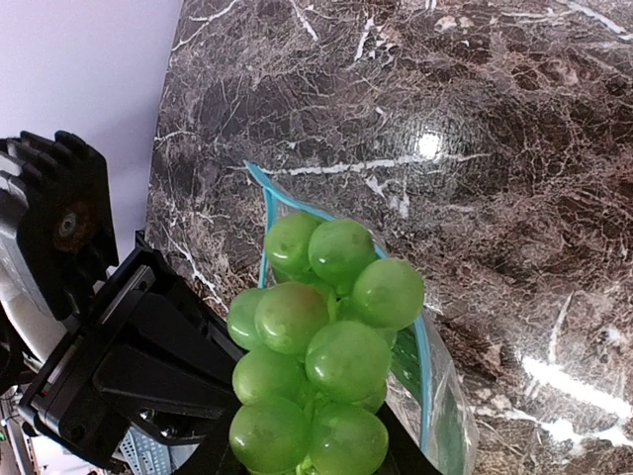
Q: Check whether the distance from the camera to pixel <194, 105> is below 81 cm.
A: yes
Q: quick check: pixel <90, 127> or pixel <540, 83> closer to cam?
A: pixel <540, 83>
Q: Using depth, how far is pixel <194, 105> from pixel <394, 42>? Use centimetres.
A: 31.1 cm
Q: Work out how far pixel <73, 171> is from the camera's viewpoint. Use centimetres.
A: 6.9 cm
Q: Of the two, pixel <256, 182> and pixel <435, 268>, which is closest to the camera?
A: pixel <435, 268>
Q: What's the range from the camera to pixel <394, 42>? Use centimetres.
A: 21.9 cm
